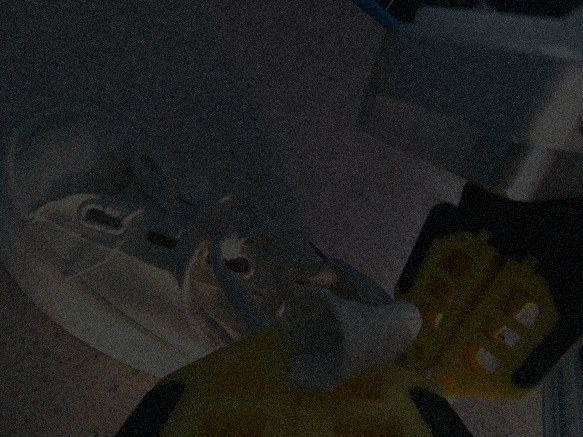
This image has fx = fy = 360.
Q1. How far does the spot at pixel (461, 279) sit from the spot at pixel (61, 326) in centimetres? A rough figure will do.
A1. 18 cm

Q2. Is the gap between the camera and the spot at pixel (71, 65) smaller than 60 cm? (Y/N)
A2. Y

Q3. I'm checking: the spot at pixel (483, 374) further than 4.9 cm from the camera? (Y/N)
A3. Y

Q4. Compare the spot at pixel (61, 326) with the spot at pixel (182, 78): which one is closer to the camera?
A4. the spot at pixel (61, 326)

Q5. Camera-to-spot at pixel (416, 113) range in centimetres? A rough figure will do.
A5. 7 cm

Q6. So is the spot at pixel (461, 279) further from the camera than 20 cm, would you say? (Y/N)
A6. N

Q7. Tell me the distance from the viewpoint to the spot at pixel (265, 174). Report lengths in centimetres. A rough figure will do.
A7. 28 cm

